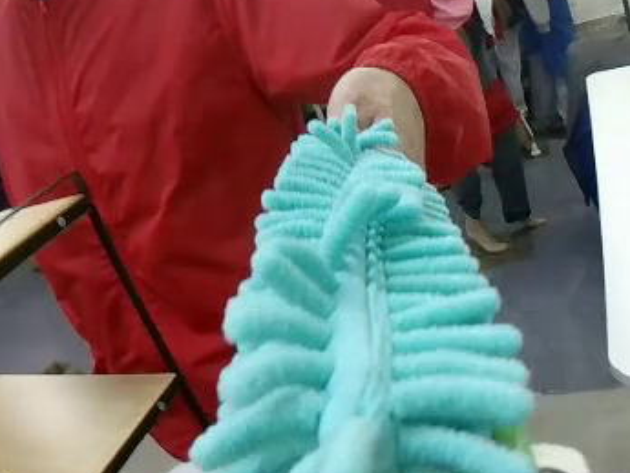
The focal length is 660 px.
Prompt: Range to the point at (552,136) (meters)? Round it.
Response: Approx. 3.3 m

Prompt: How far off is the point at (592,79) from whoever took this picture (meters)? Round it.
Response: Approx. 1.5 m

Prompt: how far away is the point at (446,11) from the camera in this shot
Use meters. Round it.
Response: Approx. 2.2 m

